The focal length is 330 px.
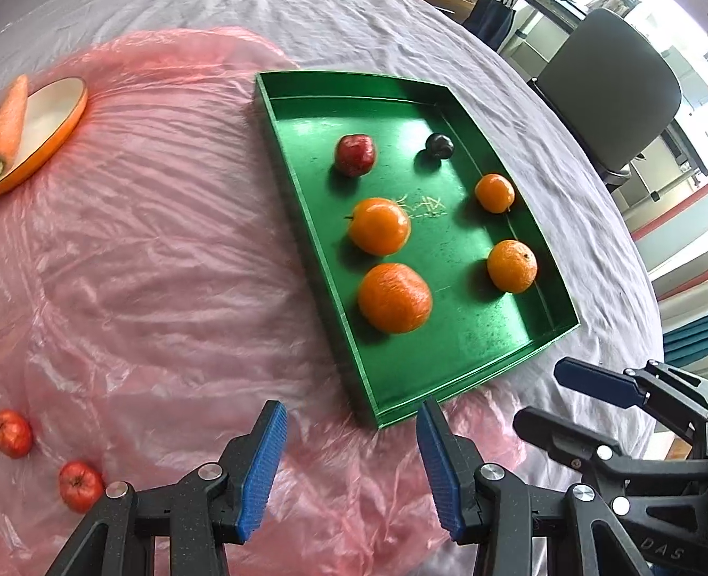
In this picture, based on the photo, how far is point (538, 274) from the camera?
281 mm

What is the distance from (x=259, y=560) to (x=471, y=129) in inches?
16.29

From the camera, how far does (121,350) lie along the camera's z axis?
156 mm

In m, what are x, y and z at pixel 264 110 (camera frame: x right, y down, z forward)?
(-0.070, -0.143, 0.227)

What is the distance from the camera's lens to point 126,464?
5.27 inches

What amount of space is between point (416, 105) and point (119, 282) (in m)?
0.344

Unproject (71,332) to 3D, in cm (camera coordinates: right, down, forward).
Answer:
(-17.9, 2.2, 14.8)

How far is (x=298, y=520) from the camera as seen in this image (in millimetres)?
140

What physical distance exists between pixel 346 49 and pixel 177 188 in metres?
0.302

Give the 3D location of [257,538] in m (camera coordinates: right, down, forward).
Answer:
(-0.052, 0.133, 0.132)

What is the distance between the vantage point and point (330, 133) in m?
0.272

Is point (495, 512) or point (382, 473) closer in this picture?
point (495, 512)

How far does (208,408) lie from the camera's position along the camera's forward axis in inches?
6.34

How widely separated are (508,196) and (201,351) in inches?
11.07

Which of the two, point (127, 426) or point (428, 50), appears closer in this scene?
point (127, 426)

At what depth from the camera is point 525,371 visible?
238mm

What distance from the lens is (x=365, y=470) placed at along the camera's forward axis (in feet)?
0.571

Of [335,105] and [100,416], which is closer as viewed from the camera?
[100,416]

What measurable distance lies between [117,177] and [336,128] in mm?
193

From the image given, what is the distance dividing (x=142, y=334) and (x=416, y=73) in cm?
42.1

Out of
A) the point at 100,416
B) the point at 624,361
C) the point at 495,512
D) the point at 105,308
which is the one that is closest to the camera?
the point at 495,512

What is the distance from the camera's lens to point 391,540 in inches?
6.24

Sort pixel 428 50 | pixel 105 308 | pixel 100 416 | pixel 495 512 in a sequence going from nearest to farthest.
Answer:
pixel 495 512 → pixel 100 416 → pixel 105 308 → pixel 428 50
